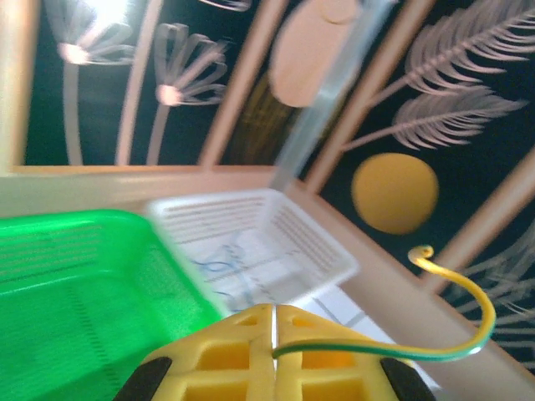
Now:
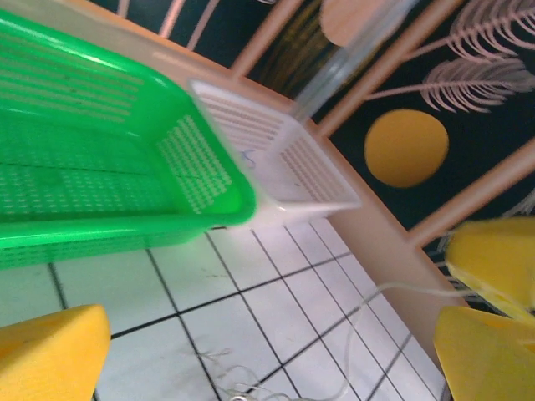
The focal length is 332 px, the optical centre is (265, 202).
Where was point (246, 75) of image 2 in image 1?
[217, 163]
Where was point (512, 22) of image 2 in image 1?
[466, 50]
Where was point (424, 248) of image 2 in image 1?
[440, 294]
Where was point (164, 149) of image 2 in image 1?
[138, 278]
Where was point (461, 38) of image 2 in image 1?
[419, 75]
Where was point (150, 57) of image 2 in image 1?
[116, 184]
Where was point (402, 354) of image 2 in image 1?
out of view
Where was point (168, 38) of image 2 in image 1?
[128, 163]
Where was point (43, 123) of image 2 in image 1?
[13, 297]
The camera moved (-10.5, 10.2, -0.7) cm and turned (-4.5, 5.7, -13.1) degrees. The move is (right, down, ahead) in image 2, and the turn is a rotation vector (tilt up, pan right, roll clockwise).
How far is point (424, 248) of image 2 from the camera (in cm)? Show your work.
Match in image 1: (440, 294)
Lens distortion: small
Without the rotation = (440, 294) rotated by (4.5, -5.7, 13.1) degrees = (376, 294)
Disparity in x = 376 - 424 = -48 px
Pixels from centre = 376 - 265 = 111 px
Depth = (focal length · move right - pixels from centre · move ahead) / disparity = (332 · (-10.5) - 111 · (-0.7)) / (-48) = (-3486 - (-77.7)) / (-48) = -3408.3 / (-48) = 71.0 cm
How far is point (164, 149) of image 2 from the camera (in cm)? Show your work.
Match in image 1: (138, 278)
Lens distortion: small
Without the rotation = (138, 278) rotated by (4.5, -5.7, 13.1) degrees = (89, 219)
Disparity in x = 89 - 164 = -75 px
Pixels from centre = 89 - 265 = -176 px
Depth = (focal length · move right - pixels from centre · move ahead) / disparity = (332 · (-10.5) - (-176) · (-0.7)) / (-75) = (-3486 - 123.2) / (-75) = -3609.2 / (-75) = 48.1 cm
